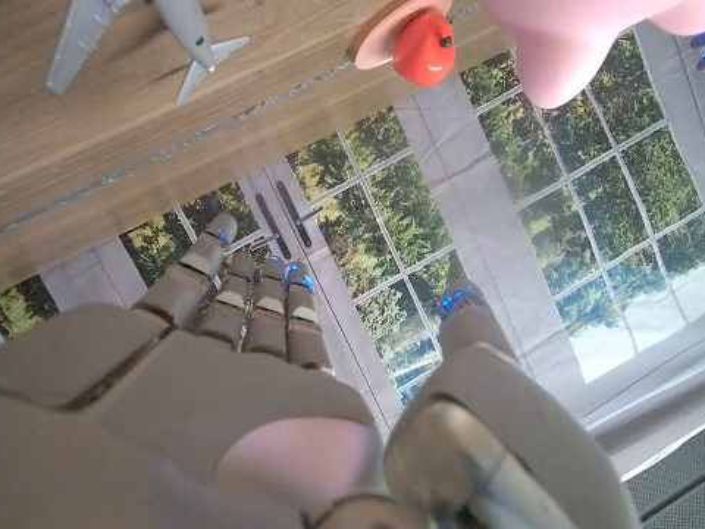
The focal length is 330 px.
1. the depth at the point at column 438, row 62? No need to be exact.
about 330 millimetres
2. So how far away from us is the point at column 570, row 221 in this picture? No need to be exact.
about 738 millimetres
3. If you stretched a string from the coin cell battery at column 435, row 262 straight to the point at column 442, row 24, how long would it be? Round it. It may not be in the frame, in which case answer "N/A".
N/A
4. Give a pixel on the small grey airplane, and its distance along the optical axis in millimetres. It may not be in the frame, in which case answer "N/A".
column 184, row 25, 136 millimetres
